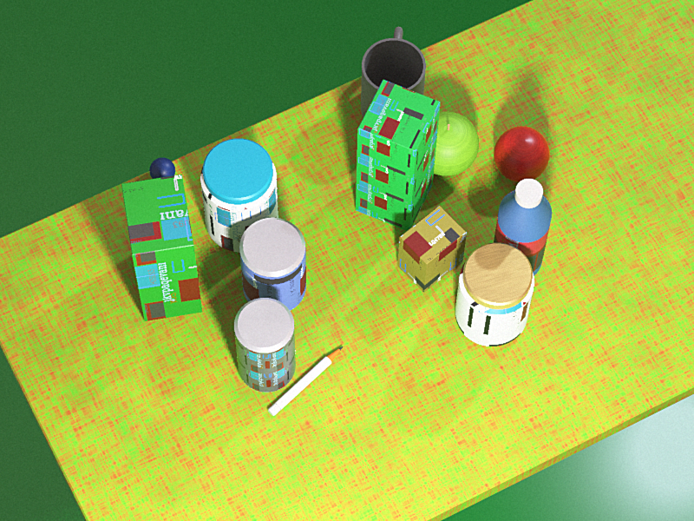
Question: What's the length of the vector from the can at (273,261) to the box at (431,248), in m? No need to be exact. Just the number.
Answer: 0.2

Question: Looking at this photo, what's the depth of the box at (431,248), in m? No need to be exact. Just the number.
Answer: 2.4

Question: Tell me the distance from the camera to the can at (273,261). Answer in m. No need to be exact. Just the number.
Answer: 2.3

